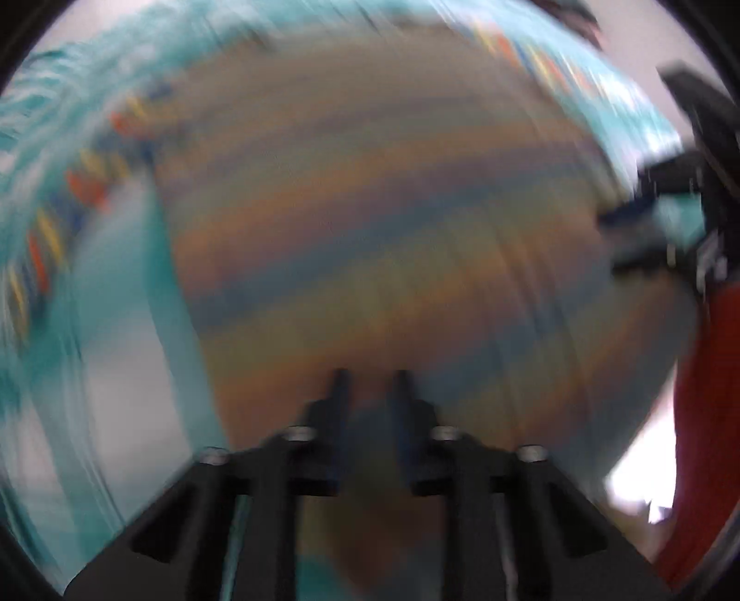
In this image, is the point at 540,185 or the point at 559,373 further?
the point at 540,185

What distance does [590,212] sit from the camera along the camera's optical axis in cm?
15.4

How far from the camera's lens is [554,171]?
0.162 meters

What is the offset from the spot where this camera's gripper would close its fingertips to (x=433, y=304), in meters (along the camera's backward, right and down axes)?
(-0.002, 0.032, -0.036)

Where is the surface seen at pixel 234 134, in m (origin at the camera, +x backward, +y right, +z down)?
(-0.155, -0.090, -0.119)

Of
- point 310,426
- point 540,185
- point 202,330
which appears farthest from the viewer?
point 540,185

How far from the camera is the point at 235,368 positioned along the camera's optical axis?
0.119 m

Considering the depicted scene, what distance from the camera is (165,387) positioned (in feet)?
0.382

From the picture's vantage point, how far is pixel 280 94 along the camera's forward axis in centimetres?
16.8

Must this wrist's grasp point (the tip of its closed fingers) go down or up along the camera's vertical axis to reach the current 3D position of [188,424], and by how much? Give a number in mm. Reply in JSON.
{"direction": "down", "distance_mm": 23}

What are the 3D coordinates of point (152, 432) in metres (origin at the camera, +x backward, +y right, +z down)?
(-0.109, -0.114, 0.068)

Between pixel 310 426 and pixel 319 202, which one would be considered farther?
pixel 319 202

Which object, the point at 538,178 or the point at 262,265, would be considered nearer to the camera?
the point at 262,265

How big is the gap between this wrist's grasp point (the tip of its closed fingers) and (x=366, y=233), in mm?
71

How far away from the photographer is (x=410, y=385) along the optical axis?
4.33 inches

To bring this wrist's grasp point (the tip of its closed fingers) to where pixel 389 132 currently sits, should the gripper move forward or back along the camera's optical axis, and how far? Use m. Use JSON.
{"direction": "forward", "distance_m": 0.029}

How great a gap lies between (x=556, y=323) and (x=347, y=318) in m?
0.114

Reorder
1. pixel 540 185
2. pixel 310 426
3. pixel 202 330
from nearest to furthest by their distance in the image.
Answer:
pixel 310 426 < pixel 202 330 < pixel 540 185

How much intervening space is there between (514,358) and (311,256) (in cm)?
11.3

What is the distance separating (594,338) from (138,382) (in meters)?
0.264

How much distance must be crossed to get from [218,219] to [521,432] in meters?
0.195

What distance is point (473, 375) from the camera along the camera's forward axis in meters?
0.125

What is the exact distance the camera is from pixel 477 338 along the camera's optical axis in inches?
5.10

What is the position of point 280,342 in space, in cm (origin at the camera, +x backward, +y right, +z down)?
(-12.4, -3.8, 1.6)

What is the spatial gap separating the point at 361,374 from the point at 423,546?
0.320ft

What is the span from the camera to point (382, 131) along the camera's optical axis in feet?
0.523

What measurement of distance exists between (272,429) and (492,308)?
120 mm
